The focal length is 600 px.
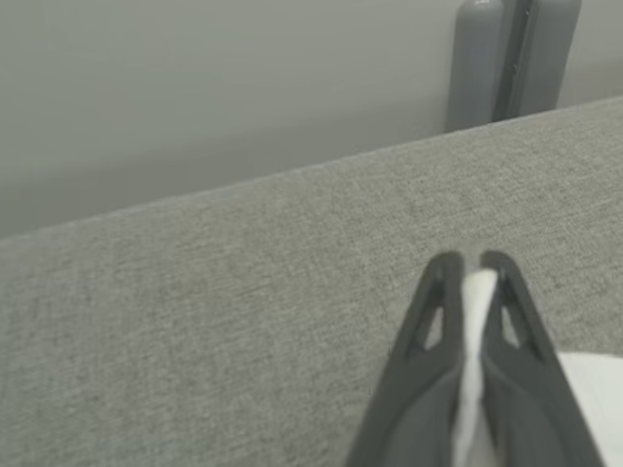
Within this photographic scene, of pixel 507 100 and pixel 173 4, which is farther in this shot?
pixel 507 100

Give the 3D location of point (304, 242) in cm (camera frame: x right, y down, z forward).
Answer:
(-0.1, 0.2, 17.3)

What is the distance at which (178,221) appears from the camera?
0.617 feet

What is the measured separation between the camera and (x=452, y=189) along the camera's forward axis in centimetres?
18.0

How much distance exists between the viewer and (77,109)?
1.533ft

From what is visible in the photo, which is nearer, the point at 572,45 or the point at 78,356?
the point at 78,356

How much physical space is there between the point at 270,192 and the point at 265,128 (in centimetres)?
31.8

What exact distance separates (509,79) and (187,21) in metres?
0.249

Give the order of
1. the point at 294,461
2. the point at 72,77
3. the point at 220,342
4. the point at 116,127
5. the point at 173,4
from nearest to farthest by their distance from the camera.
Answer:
the point at 294,461, the point at 220,342, the point at 173,4, the point at 72,77, the point at 116,127

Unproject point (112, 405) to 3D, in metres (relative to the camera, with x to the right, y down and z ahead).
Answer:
(-0.042, 0.038, 0.147)

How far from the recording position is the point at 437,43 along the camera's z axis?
1.474 ft

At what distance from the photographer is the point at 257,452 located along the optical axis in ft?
0.435

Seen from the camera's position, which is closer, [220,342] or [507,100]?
[220,342]

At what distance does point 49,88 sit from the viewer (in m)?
0.452

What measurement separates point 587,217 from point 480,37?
32.6cm

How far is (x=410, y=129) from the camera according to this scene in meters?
0.517

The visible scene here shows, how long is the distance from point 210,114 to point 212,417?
370mm

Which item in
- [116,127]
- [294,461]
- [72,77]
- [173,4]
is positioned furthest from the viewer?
[116,127]

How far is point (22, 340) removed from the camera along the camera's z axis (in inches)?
6.46

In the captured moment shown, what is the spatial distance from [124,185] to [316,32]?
0.669ft

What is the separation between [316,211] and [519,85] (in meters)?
0.364

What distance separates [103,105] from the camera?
0.467 meters

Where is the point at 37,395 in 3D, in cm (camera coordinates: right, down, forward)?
(-5.9, 3.6, 15.2)
